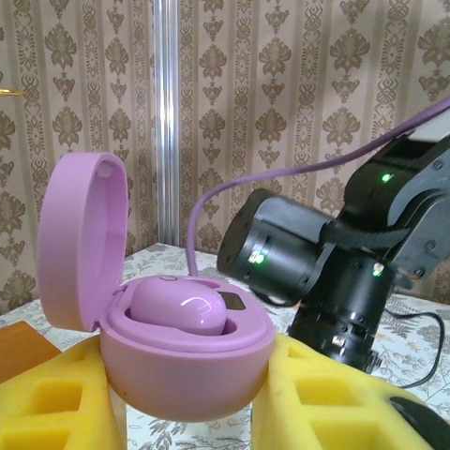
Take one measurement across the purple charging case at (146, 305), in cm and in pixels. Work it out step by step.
Real span ≈ 5.9 cm
Opposite edges: (44, 200), (245, 406)
Span in pixels = √((245 − 44)² + (406 − 200)²) = 288 px
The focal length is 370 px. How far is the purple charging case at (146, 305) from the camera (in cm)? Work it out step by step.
Depth = focal length × real span / span in pixels = 370 × 5.9 / 288 = 7.6 cm
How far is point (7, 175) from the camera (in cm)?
58.9
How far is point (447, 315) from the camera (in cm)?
58.3
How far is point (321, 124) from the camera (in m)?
0.72
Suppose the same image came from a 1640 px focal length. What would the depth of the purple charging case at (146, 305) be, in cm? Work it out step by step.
Depth = focal length × real span / span in pixels = 1640 × 5.9 / 288 = 33.6 cm
